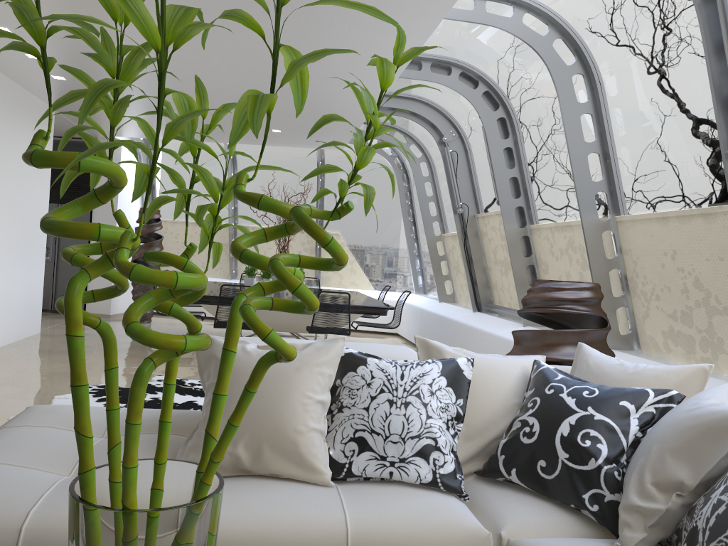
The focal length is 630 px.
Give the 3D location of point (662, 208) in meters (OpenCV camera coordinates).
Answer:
(2.01, -0.43, 4.25)

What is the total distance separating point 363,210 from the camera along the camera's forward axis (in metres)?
11.0

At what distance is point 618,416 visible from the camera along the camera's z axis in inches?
85.1

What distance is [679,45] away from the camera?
3760 millimetres

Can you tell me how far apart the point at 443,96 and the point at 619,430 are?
560cm

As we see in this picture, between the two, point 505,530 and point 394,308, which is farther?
point 394,308

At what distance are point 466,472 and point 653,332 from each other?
2.75m

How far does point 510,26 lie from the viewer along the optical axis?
15.0 ft

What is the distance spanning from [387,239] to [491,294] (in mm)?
3674

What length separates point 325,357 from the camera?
7.76 feet

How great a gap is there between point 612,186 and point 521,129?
5.22 ft

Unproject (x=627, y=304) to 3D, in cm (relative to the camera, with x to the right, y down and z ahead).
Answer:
(200, 24, 479)

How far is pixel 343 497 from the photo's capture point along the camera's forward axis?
209cm

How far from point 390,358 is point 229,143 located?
76.9 inches

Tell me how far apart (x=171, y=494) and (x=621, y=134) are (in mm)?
4366

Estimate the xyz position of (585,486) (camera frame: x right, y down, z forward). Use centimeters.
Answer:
(73, 70, 207)

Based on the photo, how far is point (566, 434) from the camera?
2162 mm

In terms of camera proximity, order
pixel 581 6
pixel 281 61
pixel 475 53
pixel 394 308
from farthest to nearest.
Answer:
1. pixel 394 308
2. pixel 475 53
3. pixel 281 61
4. pixel 581 6

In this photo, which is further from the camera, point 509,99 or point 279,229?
point 509,99

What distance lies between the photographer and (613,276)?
492 cm

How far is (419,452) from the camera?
7.24ft

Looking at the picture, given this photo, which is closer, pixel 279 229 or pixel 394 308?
pixel 279 229

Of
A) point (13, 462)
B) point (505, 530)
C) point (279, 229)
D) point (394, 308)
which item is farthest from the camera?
point (394, 308)
